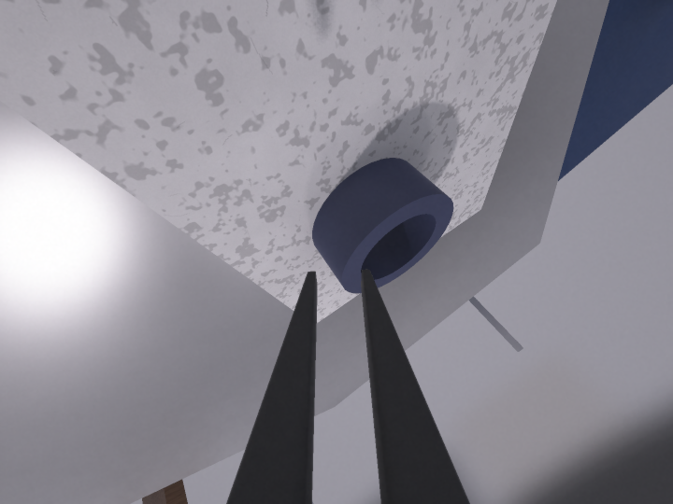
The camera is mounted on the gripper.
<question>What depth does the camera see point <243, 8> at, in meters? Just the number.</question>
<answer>0.110</answer>
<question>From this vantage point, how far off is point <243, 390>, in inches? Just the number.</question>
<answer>17.3</answer>
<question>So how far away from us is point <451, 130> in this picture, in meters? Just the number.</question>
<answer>0.237</answer>
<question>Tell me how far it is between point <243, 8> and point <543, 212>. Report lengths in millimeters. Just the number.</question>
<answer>733</answer>
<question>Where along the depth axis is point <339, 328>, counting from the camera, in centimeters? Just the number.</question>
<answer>46.8</answer>
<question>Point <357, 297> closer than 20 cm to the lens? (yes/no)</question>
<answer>no</answer>
